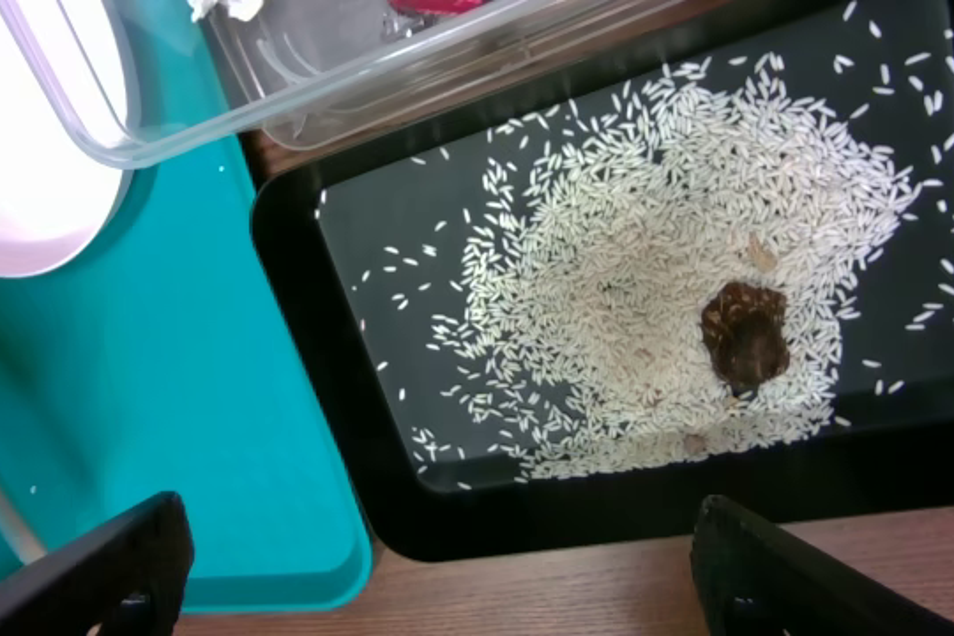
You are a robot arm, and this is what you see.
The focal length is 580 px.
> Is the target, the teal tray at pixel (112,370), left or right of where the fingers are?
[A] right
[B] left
B
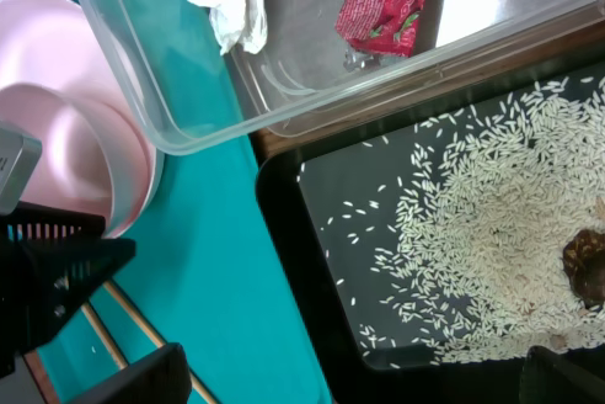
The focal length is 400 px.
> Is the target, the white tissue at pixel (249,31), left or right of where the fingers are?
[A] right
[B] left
B
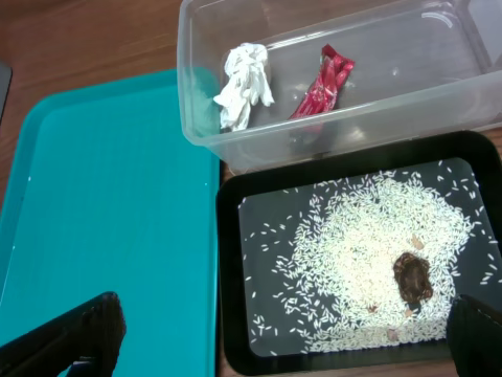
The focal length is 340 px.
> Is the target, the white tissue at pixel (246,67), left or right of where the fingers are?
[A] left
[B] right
A
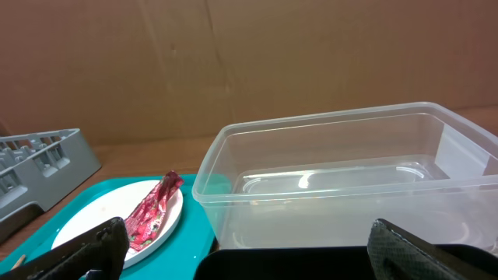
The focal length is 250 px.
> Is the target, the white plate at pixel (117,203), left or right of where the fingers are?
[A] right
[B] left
B
